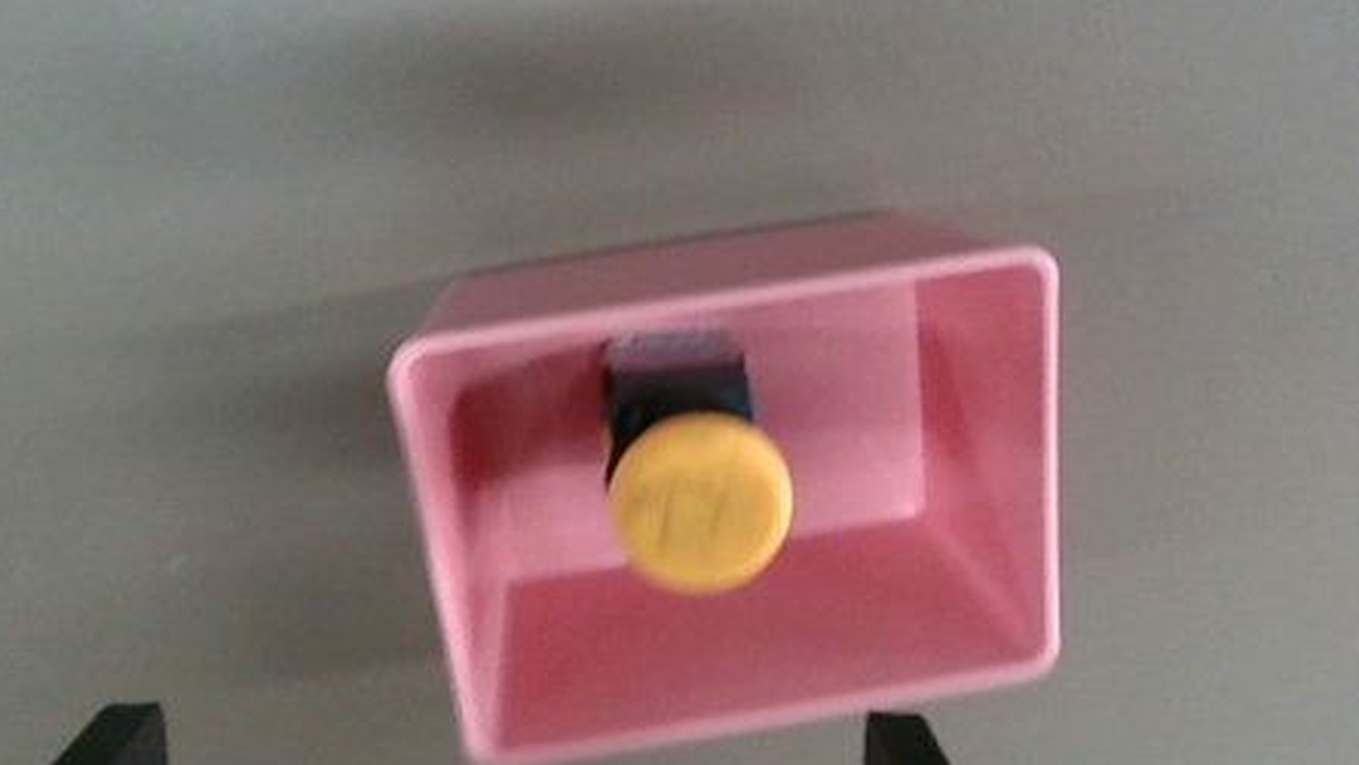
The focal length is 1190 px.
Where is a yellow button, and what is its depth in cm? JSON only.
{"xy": [702, 491], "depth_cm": 24.9}
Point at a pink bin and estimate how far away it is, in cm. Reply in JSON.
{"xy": [898, 338], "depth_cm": 32.9}
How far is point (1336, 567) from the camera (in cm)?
36.9
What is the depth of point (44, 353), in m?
0.308
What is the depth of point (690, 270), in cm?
28.1
